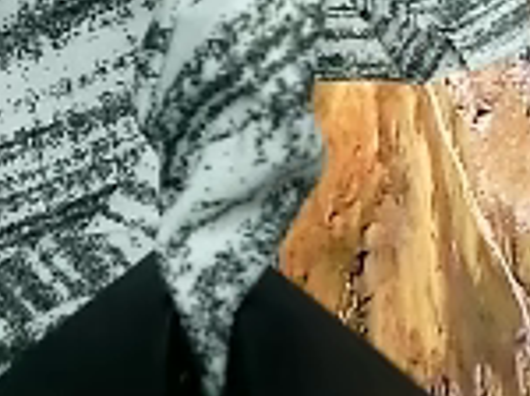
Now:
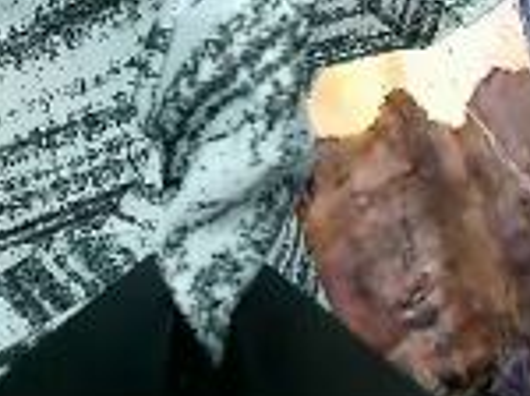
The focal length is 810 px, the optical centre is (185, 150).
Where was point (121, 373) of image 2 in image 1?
on the gripper
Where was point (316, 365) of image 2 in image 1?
on the gripper
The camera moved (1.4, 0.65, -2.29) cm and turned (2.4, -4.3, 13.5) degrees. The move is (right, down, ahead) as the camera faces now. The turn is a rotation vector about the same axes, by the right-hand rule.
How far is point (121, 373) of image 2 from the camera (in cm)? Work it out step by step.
Same point in image 1: it moves with the camera, so can't triangulate
Depth by eye ≈ 10.6 cm
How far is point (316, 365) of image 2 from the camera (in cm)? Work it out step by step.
Same point in image 1: it moves with the camera, so can't triangulate
Depth by eye ≈ 9.6 cm
